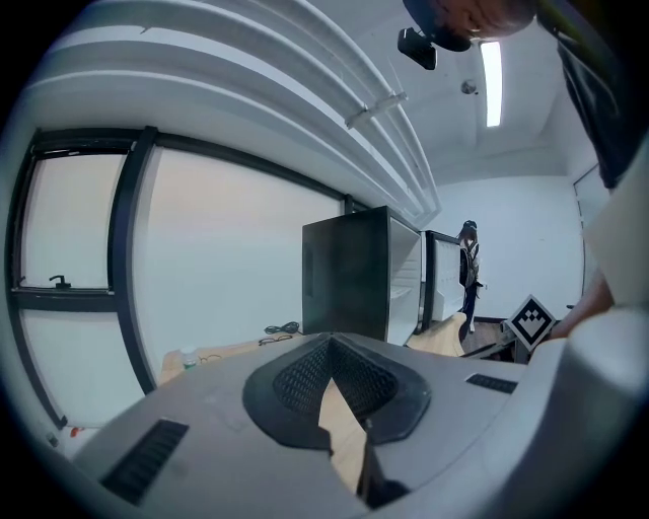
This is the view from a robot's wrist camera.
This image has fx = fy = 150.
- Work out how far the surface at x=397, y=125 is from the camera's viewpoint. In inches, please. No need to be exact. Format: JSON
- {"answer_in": 32}
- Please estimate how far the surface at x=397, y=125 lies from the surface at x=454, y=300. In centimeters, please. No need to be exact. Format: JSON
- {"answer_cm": 118}
